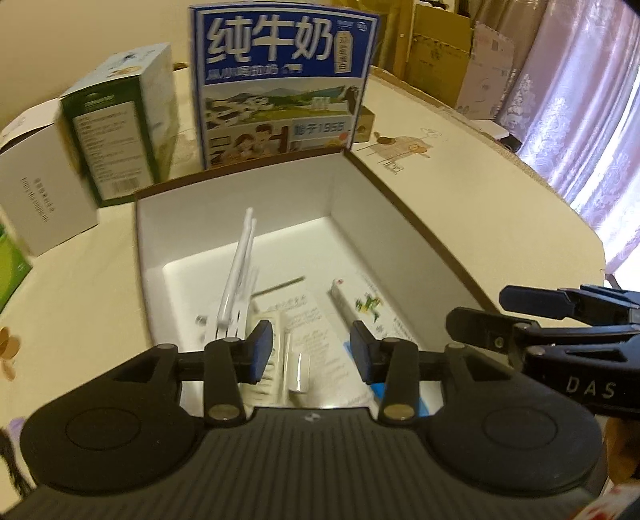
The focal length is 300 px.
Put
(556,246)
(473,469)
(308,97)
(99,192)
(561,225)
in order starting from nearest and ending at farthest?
(473,469) < (308,97) < (99,192) < (556,246) < (561,225)

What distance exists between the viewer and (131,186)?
38.6 centimetres

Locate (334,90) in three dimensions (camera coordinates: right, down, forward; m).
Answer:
(0.029, -0.212, 0.343)

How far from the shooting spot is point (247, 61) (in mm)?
272

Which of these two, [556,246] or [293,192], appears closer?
[293,192]

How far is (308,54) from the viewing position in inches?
11.47

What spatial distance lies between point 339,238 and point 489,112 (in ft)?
3.655

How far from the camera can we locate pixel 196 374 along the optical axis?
3.51 inches

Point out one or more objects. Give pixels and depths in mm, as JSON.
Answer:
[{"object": "cream table", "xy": [480, 168], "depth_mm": 608}]

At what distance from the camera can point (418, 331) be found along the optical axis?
31.0 centimetres

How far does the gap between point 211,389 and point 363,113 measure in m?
0.587

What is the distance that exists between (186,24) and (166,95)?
2.048ft

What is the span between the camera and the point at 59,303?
279 mm

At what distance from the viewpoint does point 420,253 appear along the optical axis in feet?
0.901

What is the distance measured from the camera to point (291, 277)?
0.350 meters

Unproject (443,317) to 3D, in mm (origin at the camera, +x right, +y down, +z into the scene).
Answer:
(128, 62, 266)

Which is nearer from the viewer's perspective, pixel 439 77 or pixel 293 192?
pixel 293 192

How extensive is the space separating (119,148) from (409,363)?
0.429m
